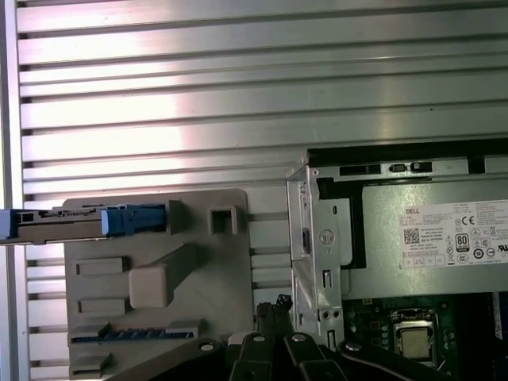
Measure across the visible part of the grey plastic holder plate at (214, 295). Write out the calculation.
Real size ≈ 21.6 cm
Edges: (65, 273), (249, 262)
Size in the image = √((249 - 65)² + (273 - 262)²) = 184 px
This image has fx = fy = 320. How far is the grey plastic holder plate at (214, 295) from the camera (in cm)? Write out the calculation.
Distance = focal length × real size / size in the image = 320 × 21.6 / 184 = 37.6 cm
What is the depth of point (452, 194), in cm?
21.0
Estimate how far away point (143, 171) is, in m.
0.38
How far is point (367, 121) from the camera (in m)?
0.37
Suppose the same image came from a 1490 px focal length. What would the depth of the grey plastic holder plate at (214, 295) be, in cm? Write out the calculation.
Distance = focal length × real size / size in the image = 1490 × 21.6 / 184 = 174.9 cm
